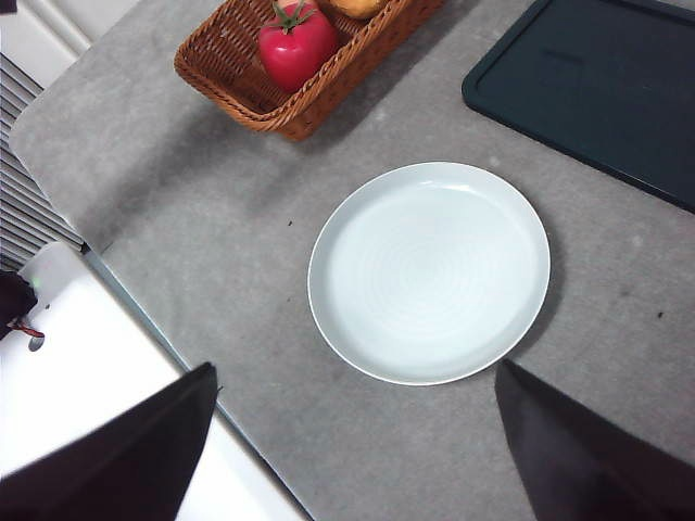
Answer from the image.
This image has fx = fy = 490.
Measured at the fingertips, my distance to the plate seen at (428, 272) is 26.7 cm.
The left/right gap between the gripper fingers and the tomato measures 5.8 cm left.
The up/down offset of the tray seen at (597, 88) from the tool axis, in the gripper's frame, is 5.7 cm up.
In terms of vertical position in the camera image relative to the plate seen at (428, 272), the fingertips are further down.
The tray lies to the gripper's right.
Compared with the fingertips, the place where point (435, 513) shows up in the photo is lower.
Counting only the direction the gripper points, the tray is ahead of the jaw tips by 32.2 cm.
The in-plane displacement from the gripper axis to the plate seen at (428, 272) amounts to 5.6 cm right and 7.7 cm down.
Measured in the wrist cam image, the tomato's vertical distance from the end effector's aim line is 9.2 cm up.
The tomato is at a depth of 46.2 cm.
